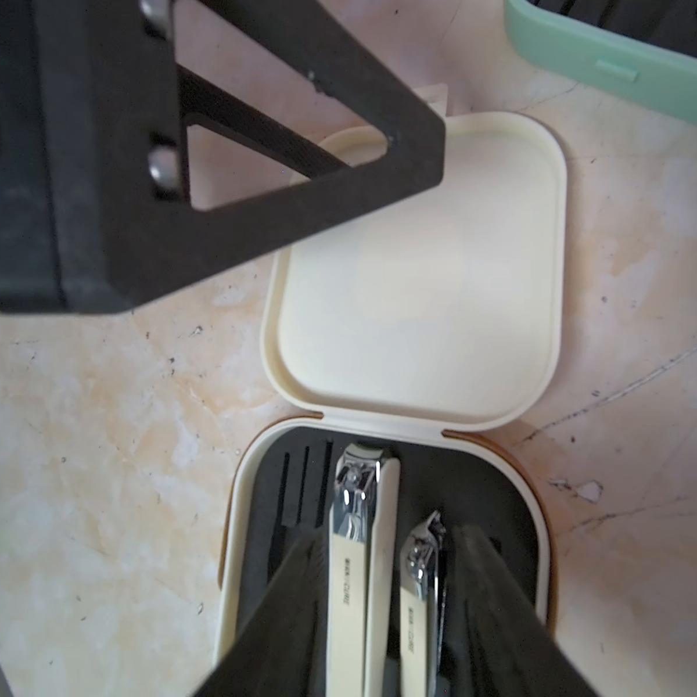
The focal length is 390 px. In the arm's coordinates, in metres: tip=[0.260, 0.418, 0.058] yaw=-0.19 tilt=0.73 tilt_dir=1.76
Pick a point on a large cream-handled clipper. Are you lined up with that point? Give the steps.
Large cream-handled clipper: at (367, 473)
Going straight down, the gripper lands at: (412, 536)
Error right in the picture ≈ -0.014 m
Error up in the picture ≈ 0.018 m
Picture right, in the arm's axes = (cos(yaw), sin(yaw)) = (cos(-0.19), sin(-0.19)) = (0.982, -0.189)
Picture up, in the arm's axes = (-sin(yaw), cos(yaw)) = (0.189, 0.982)
Move = error right * picture right + error up * picture up = -0.014 * (0.982, -0.189) + 0.018 * (0.189, 0.982) = (-0.010, 0.020) m
New position = tip + move = (0.260, 0.418) + (-0.010, 0.020) = (0.250, 0.438) m
Distance to move = sqrt((-0.010)^2 + 0.020^2) = 0.022 m
Lined up (within 0.02 m)? 0.022 >= 0.02, so no
